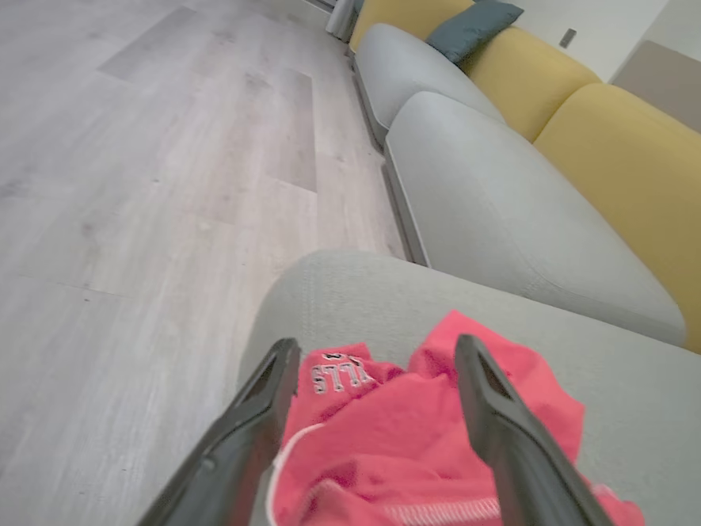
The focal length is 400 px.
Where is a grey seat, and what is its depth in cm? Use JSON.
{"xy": [502, 226], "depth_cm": 85.7}
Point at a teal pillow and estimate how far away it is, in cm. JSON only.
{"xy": [470, 28], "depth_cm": 230.1}
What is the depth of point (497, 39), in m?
2.223
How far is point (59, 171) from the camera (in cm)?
87.9
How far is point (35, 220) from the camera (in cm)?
76.2
